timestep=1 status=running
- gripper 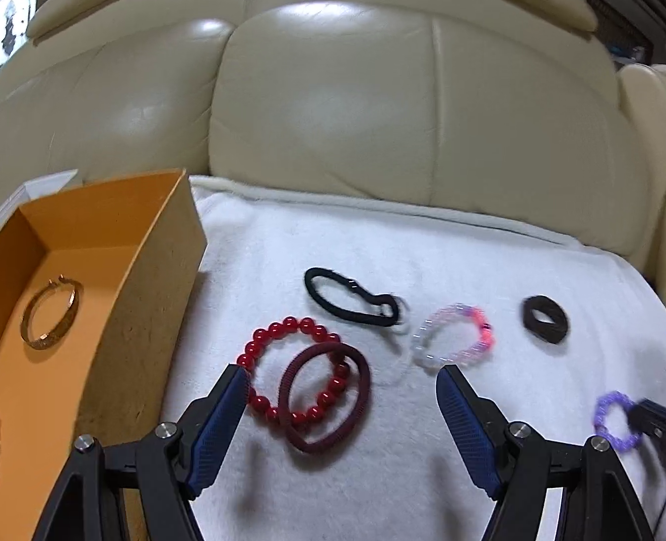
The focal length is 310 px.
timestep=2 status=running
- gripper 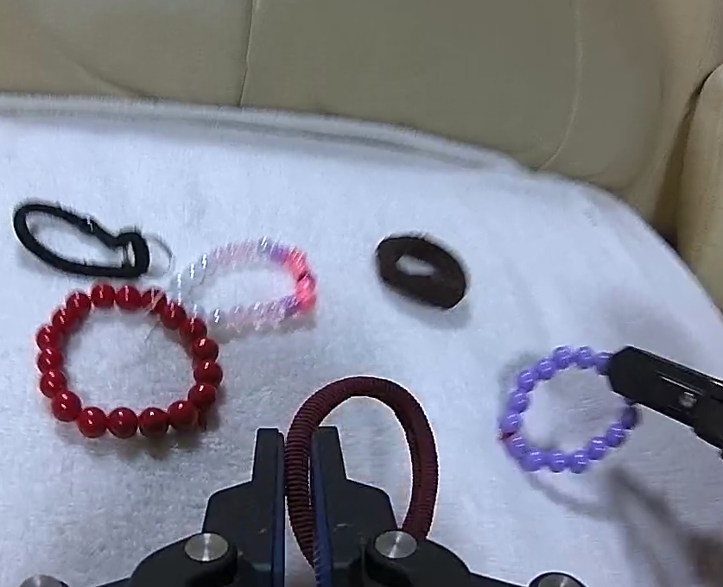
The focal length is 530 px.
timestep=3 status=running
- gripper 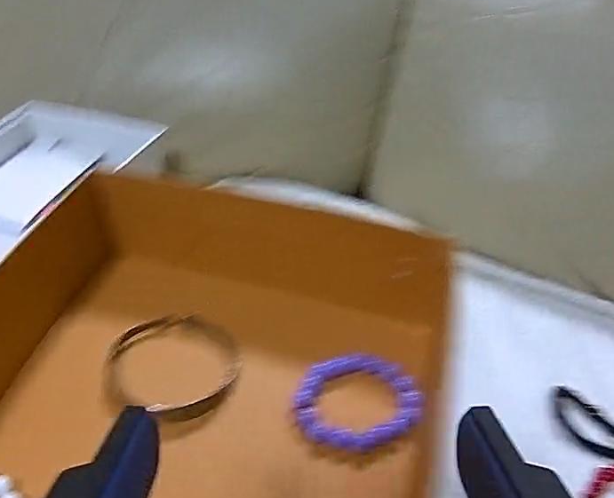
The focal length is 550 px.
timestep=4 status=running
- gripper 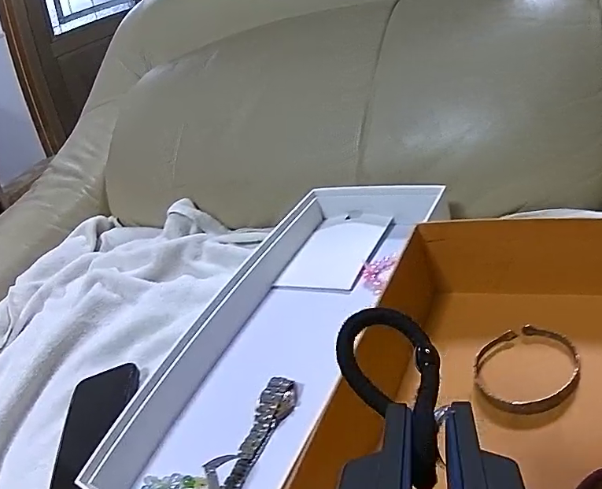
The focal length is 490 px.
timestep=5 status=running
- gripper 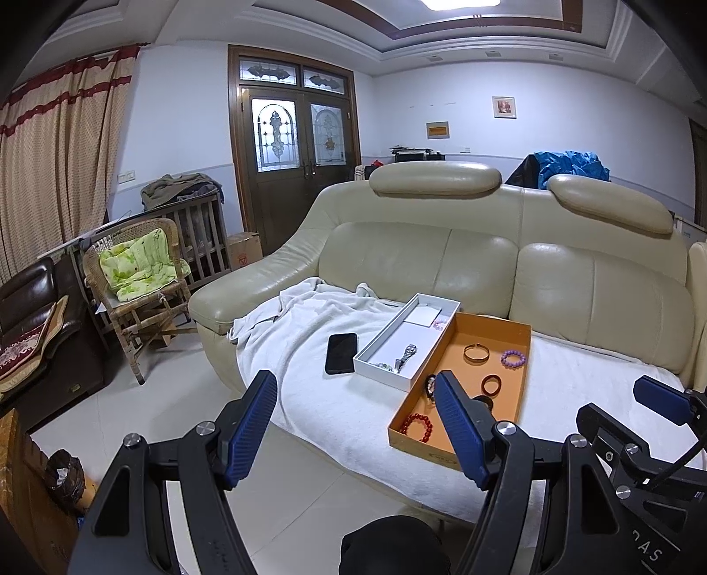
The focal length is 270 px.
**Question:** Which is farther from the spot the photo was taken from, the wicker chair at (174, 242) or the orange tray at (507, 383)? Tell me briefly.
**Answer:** It would be the wicker chair.

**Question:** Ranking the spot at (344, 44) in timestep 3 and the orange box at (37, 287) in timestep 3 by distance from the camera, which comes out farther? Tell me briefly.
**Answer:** Probably the spot at (344, 44) in timestep 3.

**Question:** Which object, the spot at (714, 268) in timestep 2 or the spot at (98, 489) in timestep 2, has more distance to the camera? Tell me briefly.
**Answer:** The spot at (714, 268) in timestep 2 is the more distant one.

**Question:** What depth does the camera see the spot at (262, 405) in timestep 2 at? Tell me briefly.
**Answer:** Close to 17.0 centimetres.

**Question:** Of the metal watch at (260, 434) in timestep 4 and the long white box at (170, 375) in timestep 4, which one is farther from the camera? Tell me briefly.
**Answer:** I think the long white box.

